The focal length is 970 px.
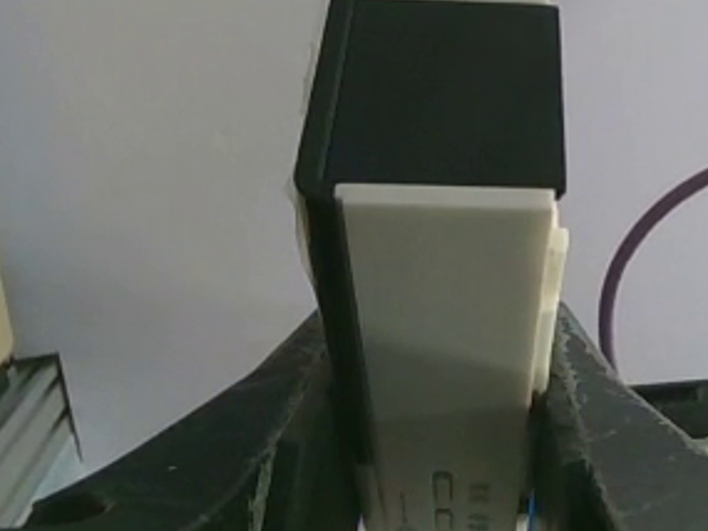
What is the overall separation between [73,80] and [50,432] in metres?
0.281

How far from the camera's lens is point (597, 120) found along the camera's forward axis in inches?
30.69

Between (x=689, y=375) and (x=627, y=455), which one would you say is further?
(x=689, y=375)

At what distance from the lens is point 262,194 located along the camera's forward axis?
80.8 centimetres

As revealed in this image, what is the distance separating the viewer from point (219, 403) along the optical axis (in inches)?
3.99

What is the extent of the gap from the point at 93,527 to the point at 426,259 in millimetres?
36

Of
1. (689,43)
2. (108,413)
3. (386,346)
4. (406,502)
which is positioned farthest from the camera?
(108,413)

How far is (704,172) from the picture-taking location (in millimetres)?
781

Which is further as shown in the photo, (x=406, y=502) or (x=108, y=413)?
(x=108, y=413)

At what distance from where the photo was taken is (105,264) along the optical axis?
0.827 metres

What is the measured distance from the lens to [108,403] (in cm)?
86.7

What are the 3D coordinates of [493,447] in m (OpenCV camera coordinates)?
(0.017, 0.022, 0.121)

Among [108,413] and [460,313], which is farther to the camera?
[108,413]

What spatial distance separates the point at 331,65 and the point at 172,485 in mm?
38

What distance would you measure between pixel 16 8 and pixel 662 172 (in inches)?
20.86

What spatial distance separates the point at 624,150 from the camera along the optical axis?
0.786 meters

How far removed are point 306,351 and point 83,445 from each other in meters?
0.806

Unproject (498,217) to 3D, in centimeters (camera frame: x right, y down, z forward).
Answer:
(1.3, -0.4, 8.4)

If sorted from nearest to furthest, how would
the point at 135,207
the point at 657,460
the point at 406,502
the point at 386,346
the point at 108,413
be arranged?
1. the point at 657,460
2. the point at 386,346
3. the point at 406,502
4. the point at 135,207
5. the point at 108,413

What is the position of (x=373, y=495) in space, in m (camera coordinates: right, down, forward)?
(0.003, 0.030, 0.133)

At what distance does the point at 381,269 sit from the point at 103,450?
0.830 m

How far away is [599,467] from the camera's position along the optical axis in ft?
0.267

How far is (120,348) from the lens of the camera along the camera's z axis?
33.47 inches
